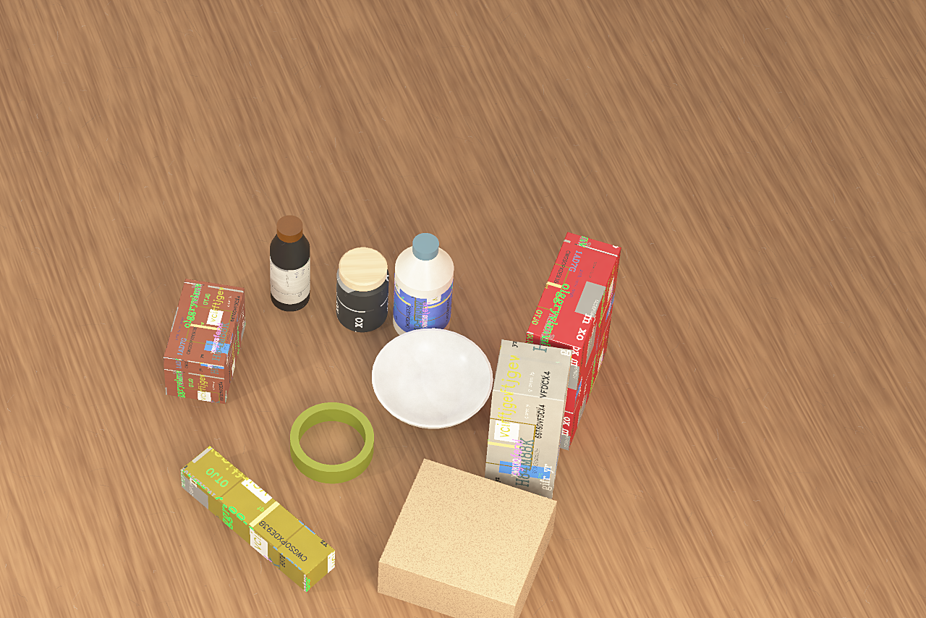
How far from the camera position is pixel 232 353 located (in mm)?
3293

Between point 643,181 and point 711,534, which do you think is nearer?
point 711,534

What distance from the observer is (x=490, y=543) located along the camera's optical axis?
3125 mm

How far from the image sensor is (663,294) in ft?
11.221

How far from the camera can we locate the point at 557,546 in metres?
3.204

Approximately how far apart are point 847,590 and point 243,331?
758 mm

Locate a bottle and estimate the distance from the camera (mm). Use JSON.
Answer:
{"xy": [289, 265], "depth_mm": 3310}

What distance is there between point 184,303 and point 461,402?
1.109ft

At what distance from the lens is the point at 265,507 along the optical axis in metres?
3.173

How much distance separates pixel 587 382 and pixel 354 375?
0.899 ft

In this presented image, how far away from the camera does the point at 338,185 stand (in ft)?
11.475

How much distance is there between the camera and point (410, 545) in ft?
10.232

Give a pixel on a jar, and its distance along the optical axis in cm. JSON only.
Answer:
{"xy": [362, 289], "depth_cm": 329.8}

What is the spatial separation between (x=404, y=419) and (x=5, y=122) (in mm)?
670

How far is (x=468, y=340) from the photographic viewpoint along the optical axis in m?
3.323

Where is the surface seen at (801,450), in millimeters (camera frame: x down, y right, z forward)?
(162, 387, 3296)

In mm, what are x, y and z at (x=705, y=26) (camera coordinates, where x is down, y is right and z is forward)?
(-361, 310, 3680)

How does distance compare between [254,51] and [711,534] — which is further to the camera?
[254,51]
